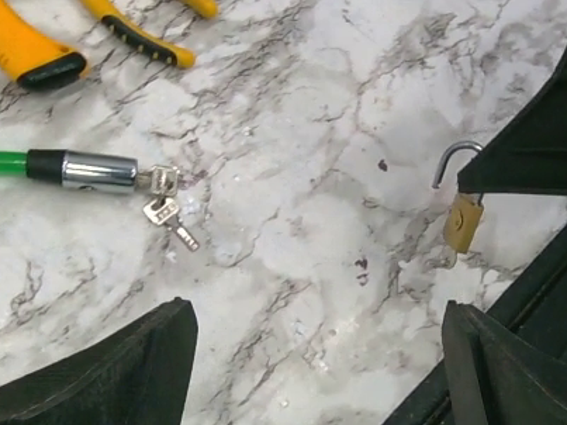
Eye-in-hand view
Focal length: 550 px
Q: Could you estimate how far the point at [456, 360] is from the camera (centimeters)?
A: Approx. 13 cm.
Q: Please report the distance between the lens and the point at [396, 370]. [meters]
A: Approx. 0.38 m.
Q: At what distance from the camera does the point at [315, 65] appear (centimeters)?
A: Approx. 42 cm.
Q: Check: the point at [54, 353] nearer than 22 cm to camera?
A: Nope.
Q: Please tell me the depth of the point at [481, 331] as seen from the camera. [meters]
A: Approx. 0.11 m.
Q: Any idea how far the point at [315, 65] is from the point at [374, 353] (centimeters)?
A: Approx. 22 cm.
